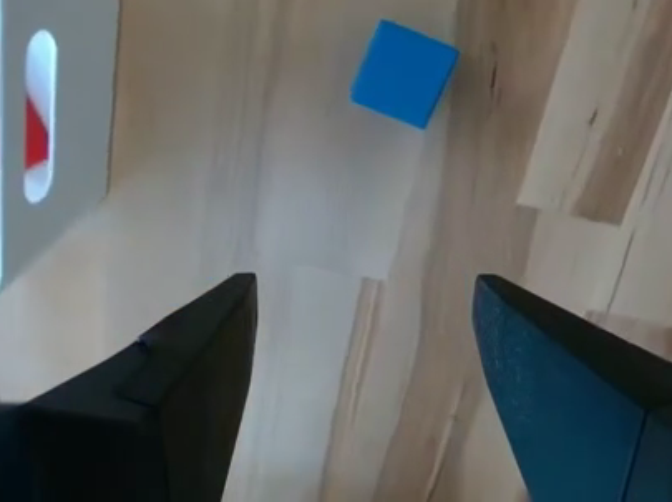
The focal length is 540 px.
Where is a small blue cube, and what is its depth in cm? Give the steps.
Position in the image: (409, 65)
Endpoints: (387, 115), (420, 34)
Size in the image = sqrt((420 - 387)^2 + (115 - 34)^2) = 87 px
True size ≈ 3.0 cm
Distance = focal length * true size / size in the image = 540 * 3.0 / 87 = 18.6 cm
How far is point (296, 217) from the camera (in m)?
0.242
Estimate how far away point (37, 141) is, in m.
0.235
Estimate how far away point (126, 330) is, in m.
0.272
